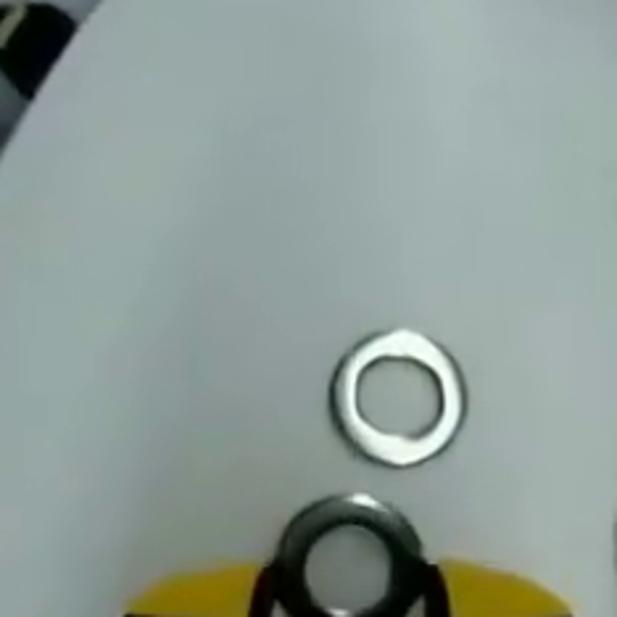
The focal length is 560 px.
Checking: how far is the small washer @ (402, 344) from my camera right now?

15.0cm.

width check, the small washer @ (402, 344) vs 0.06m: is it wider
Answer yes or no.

No.

